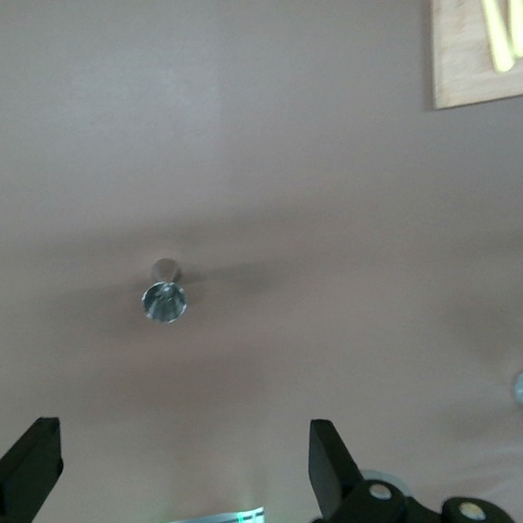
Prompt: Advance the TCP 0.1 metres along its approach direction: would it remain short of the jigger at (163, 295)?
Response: yes

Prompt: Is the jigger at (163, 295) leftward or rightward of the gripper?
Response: left

